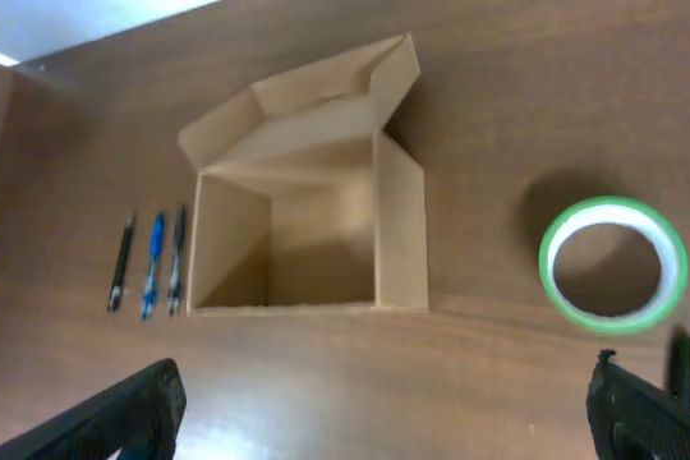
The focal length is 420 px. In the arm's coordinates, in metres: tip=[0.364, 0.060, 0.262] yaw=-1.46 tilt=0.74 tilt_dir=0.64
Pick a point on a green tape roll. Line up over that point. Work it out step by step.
Green tape roll: at (605, 210)
Spot straight below the gripper: (527, 332)
Error right in the image ≈ 0.062 m
Error up in the image ≈ 0.087 m
Image right, in the arm's axes = (cos(yaw), sin(yaw)) = (cos(-1.46), sin(-1.46)) = (0.111, -0.994)
Image up, in the arm's axes = (-sin(yaw), cos(yaw)) = (0.994, 0.111)
Move = error right × image right + error up × image up = 0.062 × (0.111, -0.994) + 0.087 × (0.994, 0.111) = (0.093, -0.052) m
Target = tip + move = (0.364, 0.060) + (0.093, -0.052) = (0.457, 0.008) m
Distance to move = √(0.093² + (-0.052)²) = 0.107 m
Lined up before moving (within 0.02 m)? 0.107 ≥ 0.02, so no
